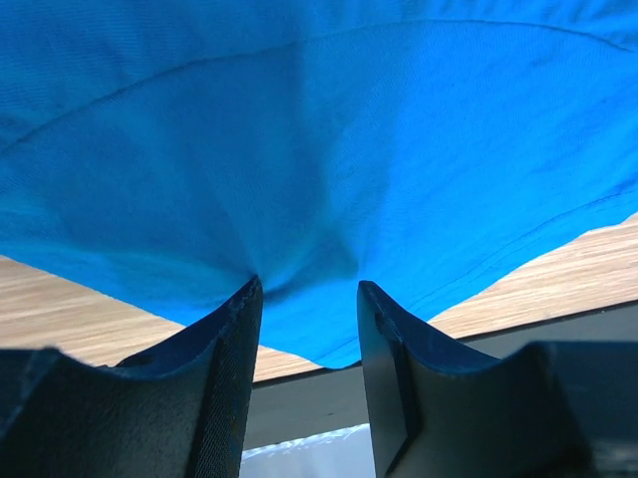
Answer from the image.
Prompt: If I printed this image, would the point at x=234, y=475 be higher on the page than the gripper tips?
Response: no

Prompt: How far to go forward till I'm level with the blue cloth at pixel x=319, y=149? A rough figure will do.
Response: 8 millimetres

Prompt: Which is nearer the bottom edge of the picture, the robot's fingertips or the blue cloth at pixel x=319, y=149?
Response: the robot's fingertips

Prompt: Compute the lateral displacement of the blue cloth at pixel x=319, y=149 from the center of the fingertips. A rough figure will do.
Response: right by 3 millimetres

